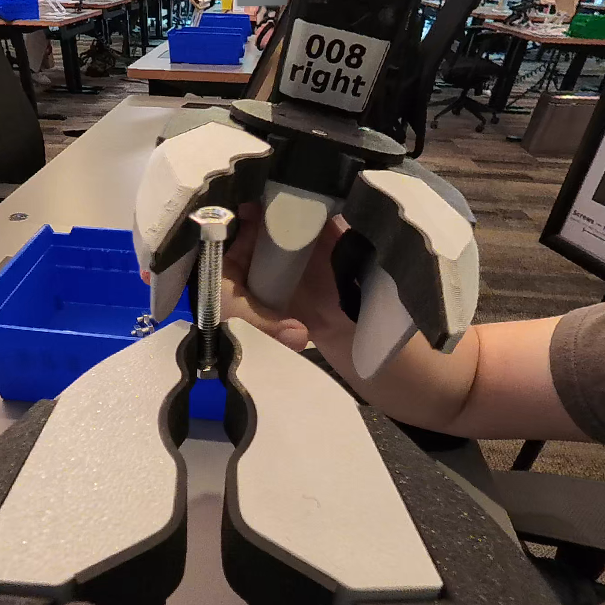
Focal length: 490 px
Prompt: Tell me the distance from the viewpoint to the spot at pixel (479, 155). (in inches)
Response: Somewhere near 159 inches.

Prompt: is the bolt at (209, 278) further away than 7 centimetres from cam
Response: Yes

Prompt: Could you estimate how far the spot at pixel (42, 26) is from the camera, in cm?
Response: 351 centimetres from the camera.

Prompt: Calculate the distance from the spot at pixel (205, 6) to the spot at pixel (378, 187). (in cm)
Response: It's about 242 centimetres.

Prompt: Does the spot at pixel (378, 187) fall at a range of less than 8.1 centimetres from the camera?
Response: No

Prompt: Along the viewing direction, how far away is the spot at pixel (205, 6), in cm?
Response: It's 220 centimetres away.

